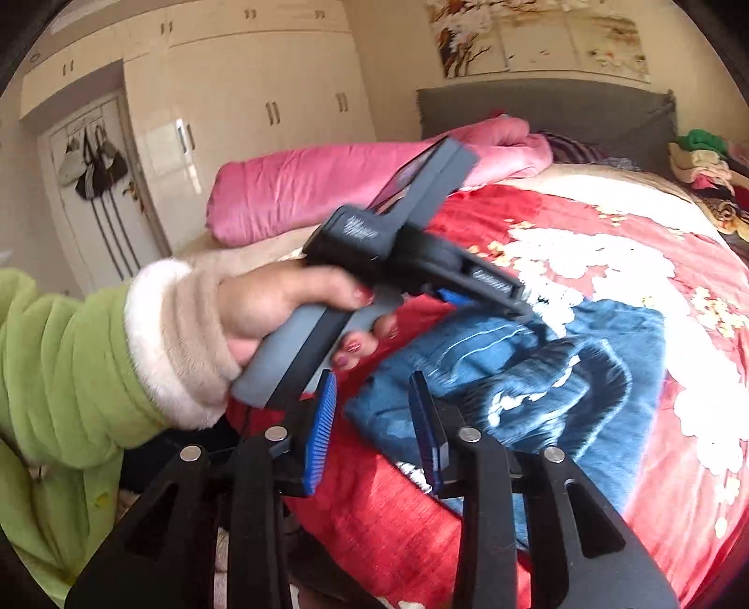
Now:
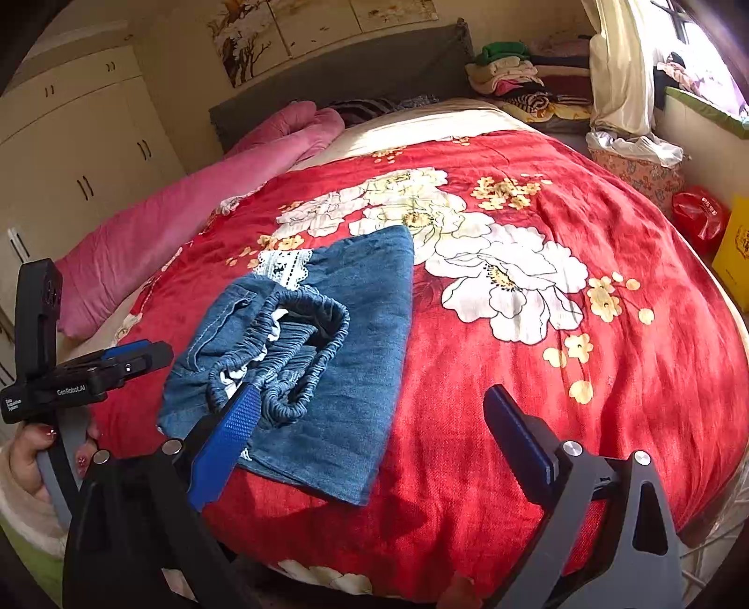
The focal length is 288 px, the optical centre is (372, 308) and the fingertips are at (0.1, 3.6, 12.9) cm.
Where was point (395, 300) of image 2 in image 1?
[654, 391]
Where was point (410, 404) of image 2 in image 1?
[635, 497]
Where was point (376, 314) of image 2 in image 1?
[637, 397]
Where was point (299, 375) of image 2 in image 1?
[562, 429]
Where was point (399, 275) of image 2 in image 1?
[659, 365]
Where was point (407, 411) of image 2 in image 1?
[632, 503]
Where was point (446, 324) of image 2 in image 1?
[673, 430]
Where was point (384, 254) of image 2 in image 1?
[649, 337]
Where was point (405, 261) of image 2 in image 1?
[662, 354]
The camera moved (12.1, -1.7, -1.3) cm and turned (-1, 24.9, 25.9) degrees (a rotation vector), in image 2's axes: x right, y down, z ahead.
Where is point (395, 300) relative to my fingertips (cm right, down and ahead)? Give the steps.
In image 1: (654, 391)
Lens distortion: too large to triangulate
Depth ≈ 21.0 cm
Right of the camera = (x − centre x) × depth / focal length = (395 − 372) × 21.0 / 288 = 1.7 cm
Down from the camera = (y − centre y) × depth / focal length = (300 − 308) × 21.0 / 288 = -0.6 cm
From the fingertips = (right, down, depth) − fingertips = (1.7, -0.6, 21.0) − (0.1, 3.6, 12.9) = (1.6, -4.2, 8.1) cm
Is that point where the fingertips would close? no
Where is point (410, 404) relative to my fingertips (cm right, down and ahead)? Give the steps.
In image 1: (635, 497)
Lens distortion: too large to triangulate
Depth ≈ 17.1 cm
Right of the camera ≈ 2.4 cm
Down from the camera ≈ 6.0 cm
From the fingertips = (right, down, depth) − fingertips = (2.4, 6.0, 17.1) − (0.1, 3.6, 12.9) = (2.3, 2.4, 4.2) cm
Is that point where the fingertips would close? no
